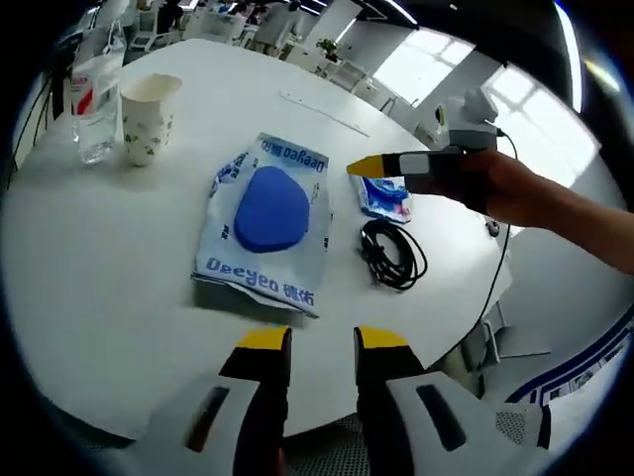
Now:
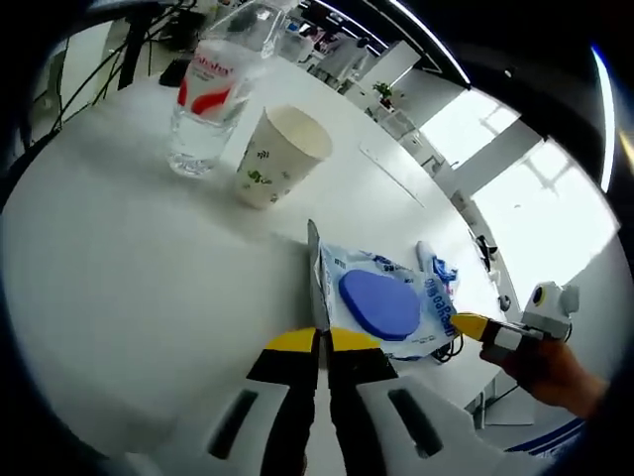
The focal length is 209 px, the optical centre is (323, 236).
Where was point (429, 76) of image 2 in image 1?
[375, 25]
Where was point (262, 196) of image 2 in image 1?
[142, 153]
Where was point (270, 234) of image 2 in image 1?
[154, 181]
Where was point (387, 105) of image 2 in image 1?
[334, 59]
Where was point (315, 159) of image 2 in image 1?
[156, 102]
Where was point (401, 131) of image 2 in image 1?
[353, 80]
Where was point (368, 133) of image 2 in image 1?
[290, 81]
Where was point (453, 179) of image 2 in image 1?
[414, 116]
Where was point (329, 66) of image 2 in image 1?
[265, 36]
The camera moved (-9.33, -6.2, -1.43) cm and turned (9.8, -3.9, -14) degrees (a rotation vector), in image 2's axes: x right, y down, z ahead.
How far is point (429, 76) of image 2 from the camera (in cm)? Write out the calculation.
Match in image 1: (375, 25)
Lens distortion: too large to triangulate
Depth by eye ≈ 420.3 cm
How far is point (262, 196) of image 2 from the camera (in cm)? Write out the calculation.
Match in image 1: (142, 153)
Lens distortion: too large to triangulate
Depth by eye ≈ 17.1 cm
